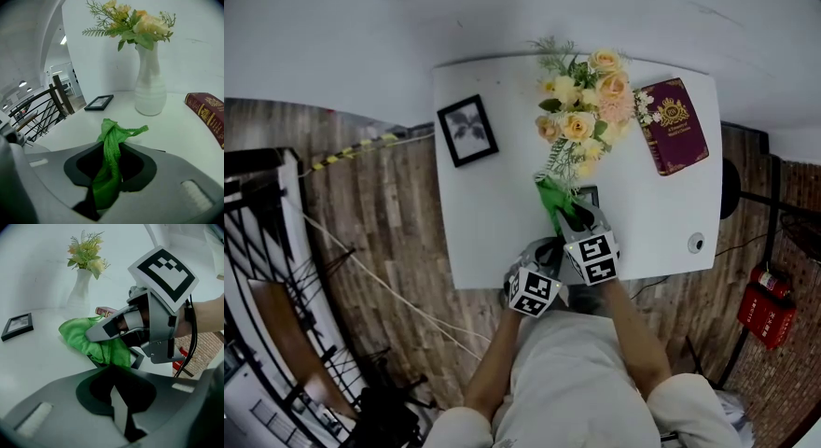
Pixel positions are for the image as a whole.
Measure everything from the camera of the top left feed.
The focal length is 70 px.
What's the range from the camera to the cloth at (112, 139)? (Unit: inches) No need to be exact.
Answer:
about 4 inches
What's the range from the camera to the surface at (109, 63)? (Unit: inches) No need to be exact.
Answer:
about 15 inches
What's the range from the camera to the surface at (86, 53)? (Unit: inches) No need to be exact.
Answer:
about 16 inches
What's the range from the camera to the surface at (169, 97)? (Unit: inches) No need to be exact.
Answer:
about 10 inches
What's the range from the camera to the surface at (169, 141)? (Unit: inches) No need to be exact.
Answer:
about 4 inches
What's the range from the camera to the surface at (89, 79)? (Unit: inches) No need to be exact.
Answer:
about 22 inches
